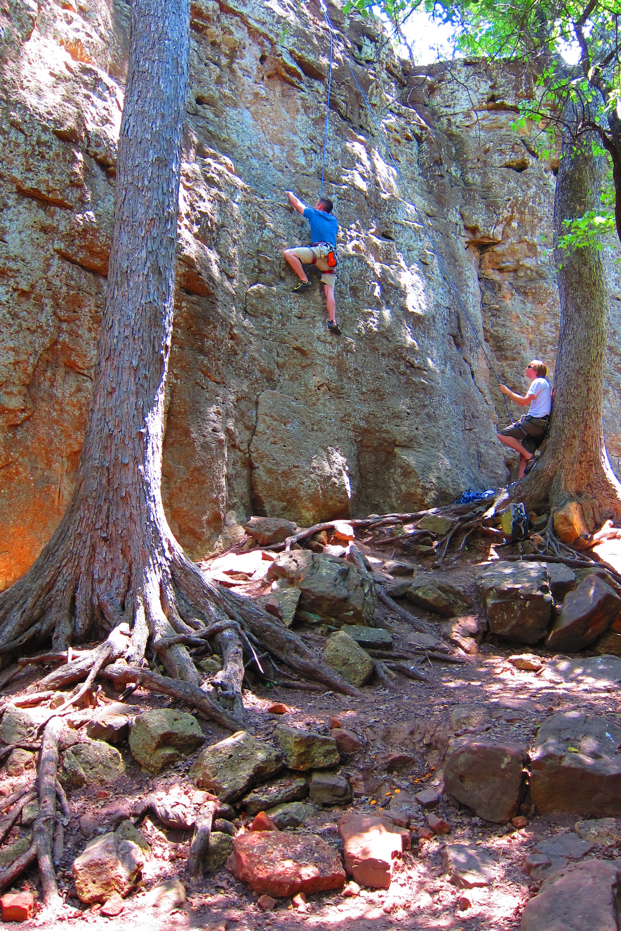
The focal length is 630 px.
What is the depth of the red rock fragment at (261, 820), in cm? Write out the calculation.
Edge pixels: (249, 827), (277, 827)
Actual size ≈ 13.0 cm
Size in pixels = 277 − 249 = 28 px
Distance = focal length × actual size / size in pixels = 630 × 13.0 / 28 = 292.5 cm
